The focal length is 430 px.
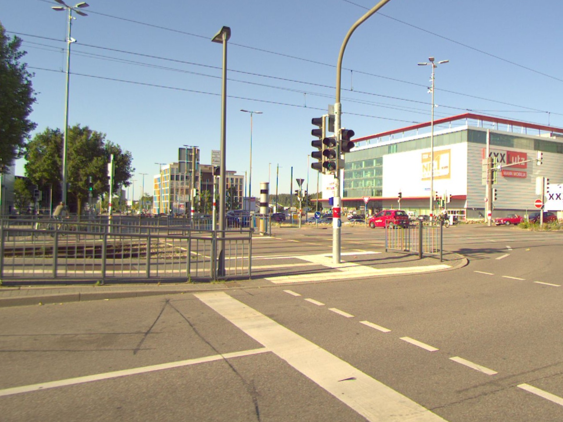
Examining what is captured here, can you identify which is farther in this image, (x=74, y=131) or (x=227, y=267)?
(x=74, y=131)

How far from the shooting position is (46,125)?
50126mm

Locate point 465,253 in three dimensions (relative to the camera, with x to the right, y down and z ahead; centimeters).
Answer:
(524, 117, 1222)

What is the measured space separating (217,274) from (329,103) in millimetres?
5162

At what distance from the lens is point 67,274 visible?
22.8ft

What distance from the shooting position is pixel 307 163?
414 inches

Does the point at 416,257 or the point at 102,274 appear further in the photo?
the point at 416,257

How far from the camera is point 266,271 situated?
29.0 ft

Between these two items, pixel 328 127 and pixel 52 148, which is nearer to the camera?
pixel 328 127

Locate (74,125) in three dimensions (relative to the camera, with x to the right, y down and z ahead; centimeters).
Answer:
(-2482, -985, 5224)

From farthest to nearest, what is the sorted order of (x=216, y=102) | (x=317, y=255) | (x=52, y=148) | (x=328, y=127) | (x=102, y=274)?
(x=52, y=148) > (x=317, y=255) > (x=328, y=127) > (x=216, y=102) > (x=102, y=274)

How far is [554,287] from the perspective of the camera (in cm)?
782

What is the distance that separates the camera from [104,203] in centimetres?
1841

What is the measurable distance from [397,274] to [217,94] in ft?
16.4

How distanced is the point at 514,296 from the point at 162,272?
6.29 metres

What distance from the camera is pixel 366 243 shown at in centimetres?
1494

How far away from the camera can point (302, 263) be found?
997 cm

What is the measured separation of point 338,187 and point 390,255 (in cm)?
258

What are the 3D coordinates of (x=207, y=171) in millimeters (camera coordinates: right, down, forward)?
(-3188, -1640, 18724)

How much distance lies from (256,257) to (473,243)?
884cm

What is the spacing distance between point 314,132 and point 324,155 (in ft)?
2.29

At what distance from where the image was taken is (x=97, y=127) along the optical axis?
5240 cm

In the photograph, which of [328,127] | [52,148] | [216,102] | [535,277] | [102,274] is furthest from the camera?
[52,148]
